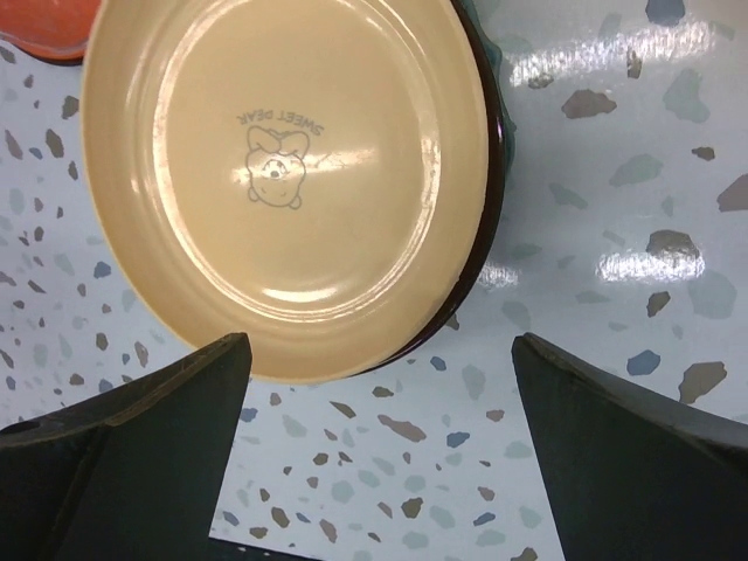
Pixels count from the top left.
Prompt: Figure out the distance from the fingertips to the beige plate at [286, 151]. No need to be exact. Answer in a sentence.
Response: From the fingertips, the distance to the beige plate comes to 10cm.

